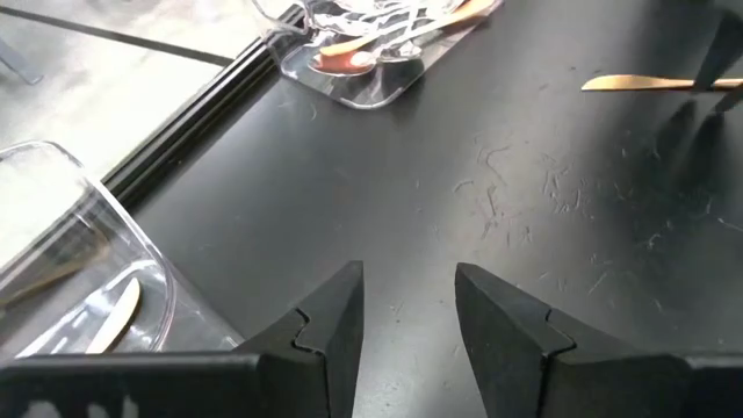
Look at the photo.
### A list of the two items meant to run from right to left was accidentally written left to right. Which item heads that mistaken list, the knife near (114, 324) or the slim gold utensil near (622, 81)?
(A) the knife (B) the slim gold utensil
(A)

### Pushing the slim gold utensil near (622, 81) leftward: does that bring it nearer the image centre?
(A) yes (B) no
(A)

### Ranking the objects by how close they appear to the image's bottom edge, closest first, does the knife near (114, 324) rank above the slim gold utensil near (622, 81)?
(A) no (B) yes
(B)

